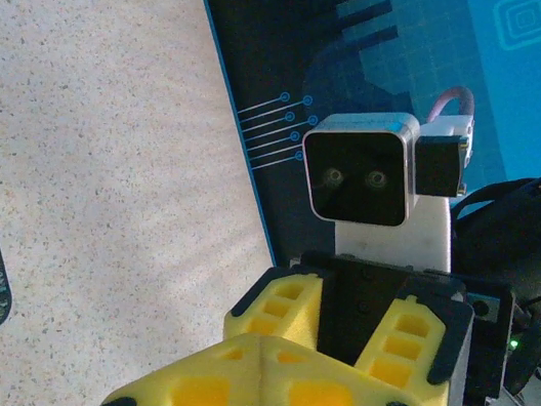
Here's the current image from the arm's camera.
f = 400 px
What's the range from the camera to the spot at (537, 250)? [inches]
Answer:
Approximately 8.0 inches.
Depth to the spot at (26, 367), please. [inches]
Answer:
That's 10.0 inches.
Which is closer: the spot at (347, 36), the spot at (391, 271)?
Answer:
The spot at (391, 271).
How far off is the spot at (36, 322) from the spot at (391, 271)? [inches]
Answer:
Around 9.6 inches.
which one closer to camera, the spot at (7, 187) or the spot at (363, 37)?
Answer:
The spot at (7, 187) sits closer.
